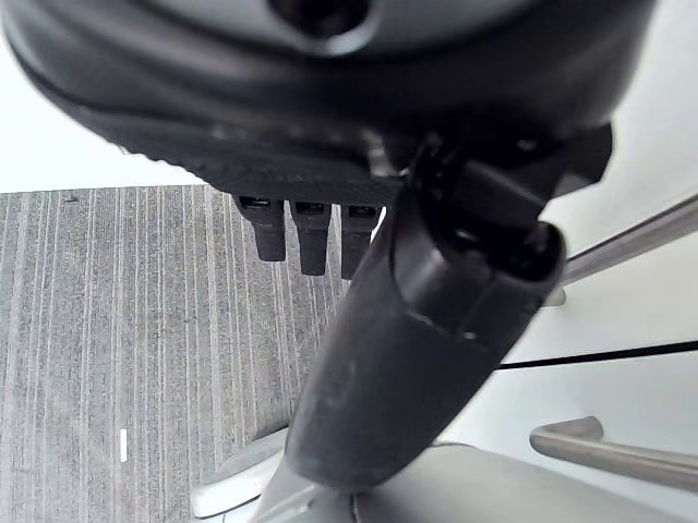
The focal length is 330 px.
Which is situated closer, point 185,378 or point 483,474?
point 483,474

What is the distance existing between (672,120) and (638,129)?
1.2cm

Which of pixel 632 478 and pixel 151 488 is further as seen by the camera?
pixel 151 488

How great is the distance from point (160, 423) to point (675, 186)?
79.9 centimetres

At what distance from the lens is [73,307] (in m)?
0.67

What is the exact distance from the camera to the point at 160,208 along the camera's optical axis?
0.76 meters

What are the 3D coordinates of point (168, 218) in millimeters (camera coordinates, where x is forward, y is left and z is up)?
(754, 445, 127)

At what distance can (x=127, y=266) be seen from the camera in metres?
0.71

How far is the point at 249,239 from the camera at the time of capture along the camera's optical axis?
78.0 centimetres

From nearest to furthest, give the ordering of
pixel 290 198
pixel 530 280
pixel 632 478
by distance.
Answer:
pixel 530 280 → pixel 290 198 → pixel 632 478

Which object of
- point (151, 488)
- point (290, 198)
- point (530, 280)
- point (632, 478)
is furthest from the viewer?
point (151, 488)

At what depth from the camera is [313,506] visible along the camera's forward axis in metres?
0.08

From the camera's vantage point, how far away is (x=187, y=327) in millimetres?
700

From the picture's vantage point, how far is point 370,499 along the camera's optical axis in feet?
0.26

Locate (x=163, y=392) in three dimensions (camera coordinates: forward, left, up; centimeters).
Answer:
(66.0, 40.0, -23.6)

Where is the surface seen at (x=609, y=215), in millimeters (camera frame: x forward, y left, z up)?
(135, -100, 24)

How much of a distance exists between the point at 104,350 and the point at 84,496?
0.862 feet

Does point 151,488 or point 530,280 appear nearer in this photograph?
point 530,280

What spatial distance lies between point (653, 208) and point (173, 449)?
79.2cm

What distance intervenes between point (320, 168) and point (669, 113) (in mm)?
128

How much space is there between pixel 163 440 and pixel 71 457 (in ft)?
0.51

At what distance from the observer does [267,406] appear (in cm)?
69.3

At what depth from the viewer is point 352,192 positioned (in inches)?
2.83
